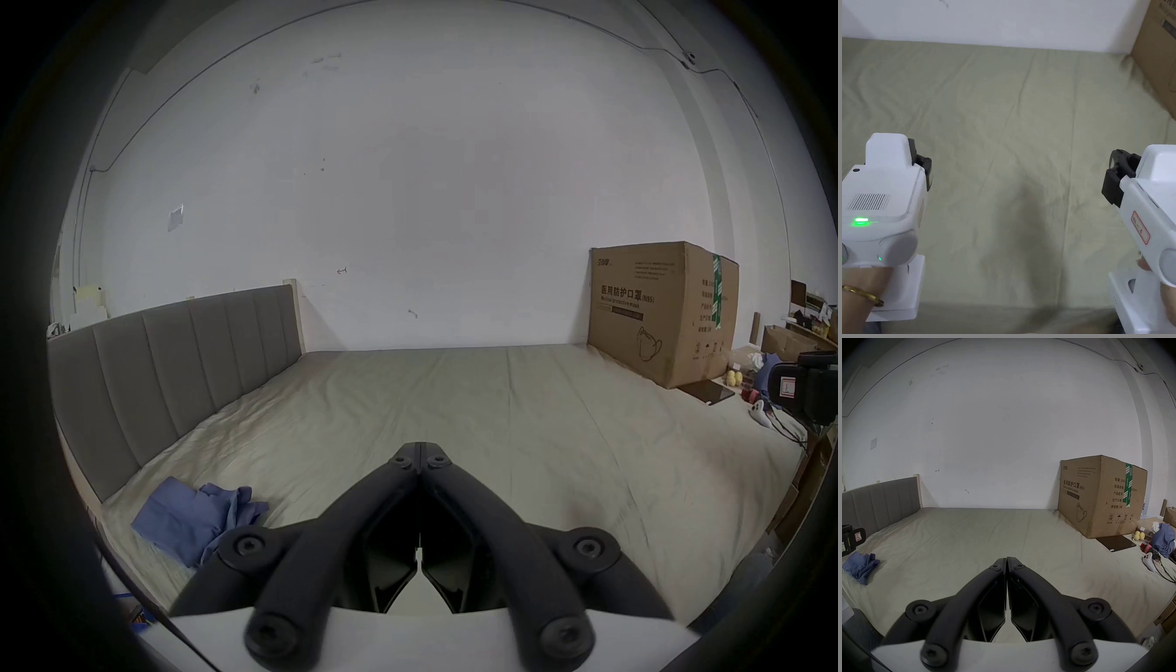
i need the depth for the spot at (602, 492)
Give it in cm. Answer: 28.9 cm
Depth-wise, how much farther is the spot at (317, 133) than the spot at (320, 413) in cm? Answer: 32.6 cm
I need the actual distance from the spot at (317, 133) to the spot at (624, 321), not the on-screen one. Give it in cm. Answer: 173.4 cm
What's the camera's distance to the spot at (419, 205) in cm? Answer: 103.5 cm
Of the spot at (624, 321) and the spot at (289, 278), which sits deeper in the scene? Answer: the spot at (289, 278)
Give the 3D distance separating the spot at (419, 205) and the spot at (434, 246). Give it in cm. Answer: 20.3 cm
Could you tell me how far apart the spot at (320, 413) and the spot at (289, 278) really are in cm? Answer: 83.4 cm
